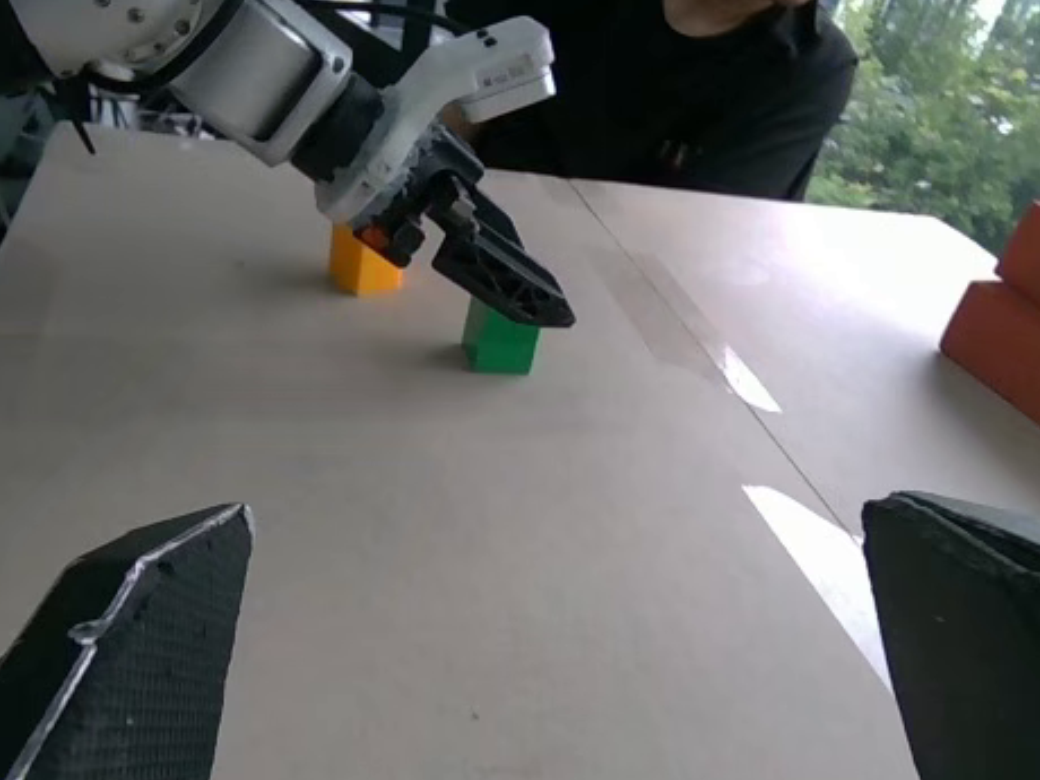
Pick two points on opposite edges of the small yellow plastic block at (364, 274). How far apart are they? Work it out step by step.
Physical size: about 4.0 cm
Opposite edges: (330, 247), (385, 291)
Size in the image = sqrt((385 - 330)^2 + (291 - 247)^2) = 70 px
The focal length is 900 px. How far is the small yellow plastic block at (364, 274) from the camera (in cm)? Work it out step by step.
Depth = focal length * physical size / size in the image = 900 * 4.0 / 70 = 51.4 cm
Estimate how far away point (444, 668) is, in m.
0.29
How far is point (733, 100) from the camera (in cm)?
89.9
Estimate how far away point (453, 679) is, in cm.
29.1
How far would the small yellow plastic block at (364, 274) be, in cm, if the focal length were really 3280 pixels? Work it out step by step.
Depth = focal length * physical size / size in the image = 3280 * 4.0 / 70 = 187.4 cm
